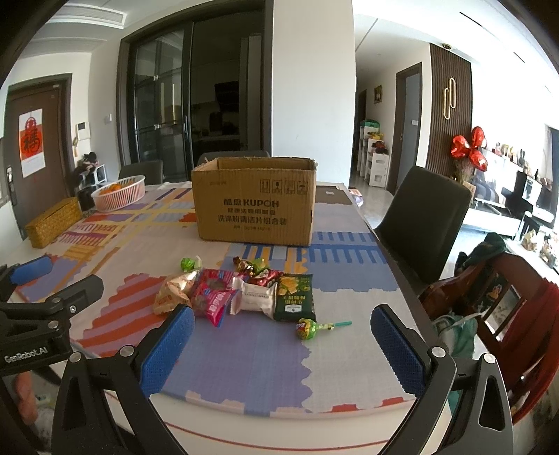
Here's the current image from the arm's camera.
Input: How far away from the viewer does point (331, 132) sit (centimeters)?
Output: The depth is 139.8 centimeters.
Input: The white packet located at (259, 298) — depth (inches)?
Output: 10.5 inches, roughly.
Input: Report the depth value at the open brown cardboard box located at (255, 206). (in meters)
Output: The depth is 0.385 meters.
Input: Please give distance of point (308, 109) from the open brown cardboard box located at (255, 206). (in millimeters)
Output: My estimate is 1301 millimeters.
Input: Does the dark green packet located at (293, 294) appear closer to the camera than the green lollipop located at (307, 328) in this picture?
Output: no
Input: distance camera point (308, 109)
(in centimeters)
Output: I'd estimate 132.3 centimeters.
